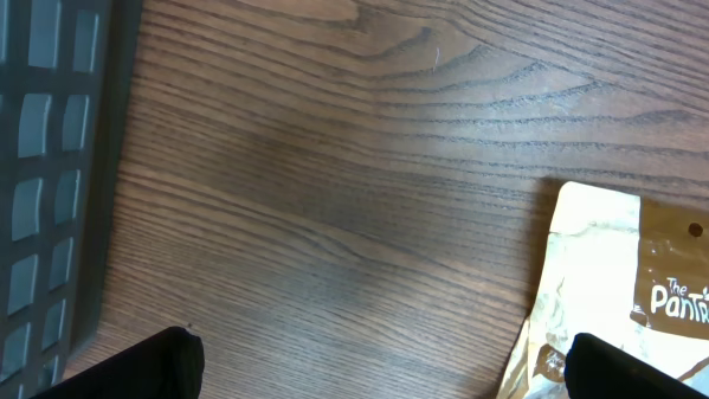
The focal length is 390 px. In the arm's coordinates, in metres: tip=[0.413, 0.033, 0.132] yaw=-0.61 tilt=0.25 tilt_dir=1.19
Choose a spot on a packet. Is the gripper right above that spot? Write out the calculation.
Packet: pixel (645, 284)
Spot straight below the gripper: (393, 221)
Gap right in the image ~ 0.128 m
Gap up in the image ~ -0.021 m
Image right, in the arm's axes = (cos(yaw), sin(yaw)) = (cos(-0.61), sin(-0.61)) = (0.820, -0.573)
Image up, in the arm's axes = (-sin(yaw), cos(yaw)) = (0.573, 0.820)
Move = gap right * image right + gap up * image up = 0.128 * (0.820, -0.573) + (-0.021) * (0.573, 0.820) = (0.093, -0.091) m
Goal = tip + move = (0.413, 0.033) + (0.093, -0.091) = (0.506, -0.058) m
Distance to move = sqrt(0.093**2 + (-0.091)**2) = 0.130 m
Lined up (within 0.02 m)? 0.130 >= 0.02, so no
